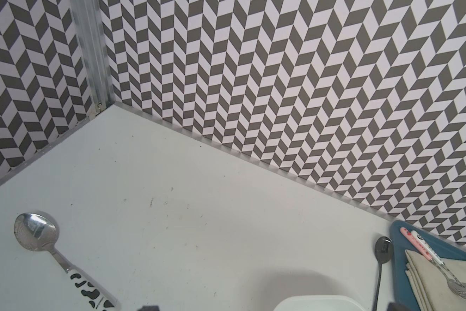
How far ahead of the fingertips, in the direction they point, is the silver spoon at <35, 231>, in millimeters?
192 millimeters.
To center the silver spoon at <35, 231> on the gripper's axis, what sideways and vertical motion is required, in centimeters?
Left: 30.5 centimeters, down: 12.5 centimeters.
